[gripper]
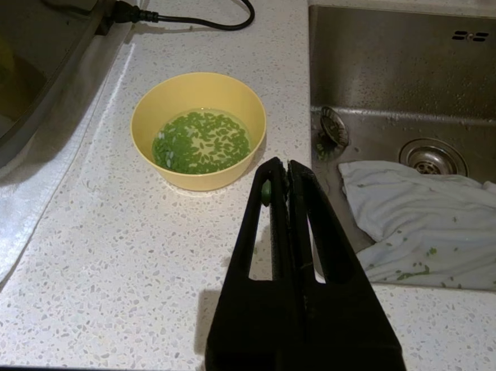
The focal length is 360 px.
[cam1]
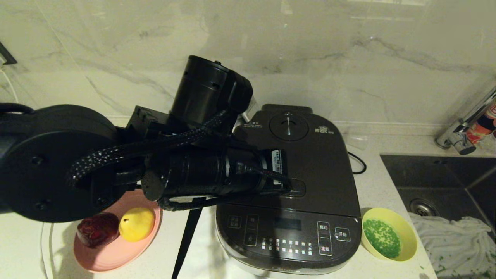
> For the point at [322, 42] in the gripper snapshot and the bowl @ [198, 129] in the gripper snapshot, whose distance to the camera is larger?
the point at [322, 42] in the gripper snapshot
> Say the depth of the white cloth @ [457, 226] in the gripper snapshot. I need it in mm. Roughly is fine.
about 430mm
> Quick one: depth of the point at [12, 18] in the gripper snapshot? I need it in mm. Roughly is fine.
about 238mm
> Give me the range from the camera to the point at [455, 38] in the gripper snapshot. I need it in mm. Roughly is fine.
about 457mm
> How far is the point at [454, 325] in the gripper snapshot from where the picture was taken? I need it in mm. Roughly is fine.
about 264mm
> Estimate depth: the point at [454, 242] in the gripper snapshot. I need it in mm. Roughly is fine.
about 420mm
